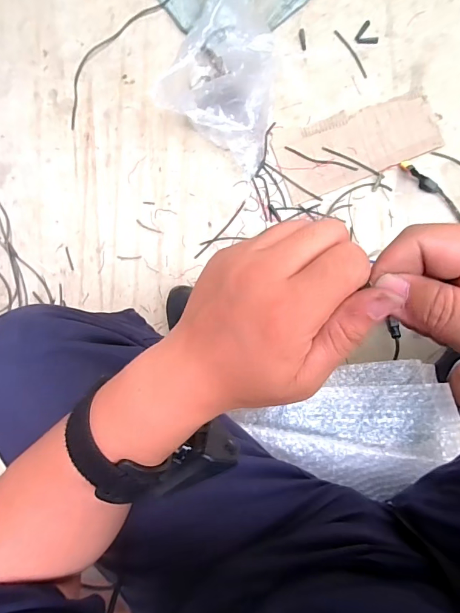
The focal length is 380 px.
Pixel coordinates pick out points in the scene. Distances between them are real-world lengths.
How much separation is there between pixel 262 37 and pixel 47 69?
1.639 ft

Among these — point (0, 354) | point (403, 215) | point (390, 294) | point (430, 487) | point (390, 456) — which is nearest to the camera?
point (390, 294)

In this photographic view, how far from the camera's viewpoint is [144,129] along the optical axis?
0.810 meters

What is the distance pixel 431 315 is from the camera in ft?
0.521

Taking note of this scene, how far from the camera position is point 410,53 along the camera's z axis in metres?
0.734

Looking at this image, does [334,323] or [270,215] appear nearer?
[334,323]

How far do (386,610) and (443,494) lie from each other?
160 mm

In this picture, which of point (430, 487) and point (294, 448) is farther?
point (294, 448)

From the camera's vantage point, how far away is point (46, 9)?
0.854 meters

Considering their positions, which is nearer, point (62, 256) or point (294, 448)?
point (294, 448)

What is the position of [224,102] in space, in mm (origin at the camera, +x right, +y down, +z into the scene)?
(-9, -360, 676)

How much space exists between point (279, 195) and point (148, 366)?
2.049 ft

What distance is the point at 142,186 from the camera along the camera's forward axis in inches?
31.70

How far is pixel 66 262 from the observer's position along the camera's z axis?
32.52 inches

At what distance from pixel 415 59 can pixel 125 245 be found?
0.676 m

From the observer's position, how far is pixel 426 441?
487 millimetres

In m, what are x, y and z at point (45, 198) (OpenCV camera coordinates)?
(-0.397, -0.232, 0.829)

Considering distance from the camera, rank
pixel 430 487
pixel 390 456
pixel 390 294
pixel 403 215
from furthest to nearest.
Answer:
pixel 403 215
pixel 390 456
pixel 430 487
pixel 390 294

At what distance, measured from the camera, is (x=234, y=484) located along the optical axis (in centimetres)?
35.5

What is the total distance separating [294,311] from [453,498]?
32.6 cm

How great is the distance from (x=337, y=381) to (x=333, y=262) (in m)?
0.417

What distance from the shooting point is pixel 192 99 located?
64.6cm

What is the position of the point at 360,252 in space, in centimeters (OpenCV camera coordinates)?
(5.9, -2.4, 17.1)
